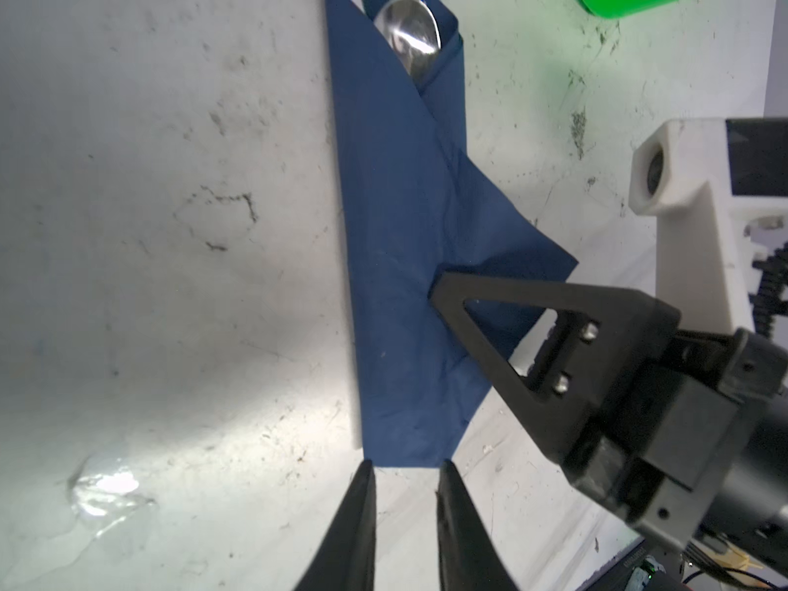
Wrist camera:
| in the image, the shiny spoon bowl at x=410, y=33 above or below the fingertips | Above. |
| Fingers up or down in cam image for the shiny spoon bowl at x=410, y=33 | Up. |
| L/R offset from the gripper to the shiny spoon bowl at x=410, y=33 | 2 mm right. |
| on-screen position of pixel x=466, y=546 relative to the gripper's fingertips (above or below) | Below. |
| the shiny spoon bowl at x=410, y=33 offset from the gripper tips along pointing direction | 117 mm. |
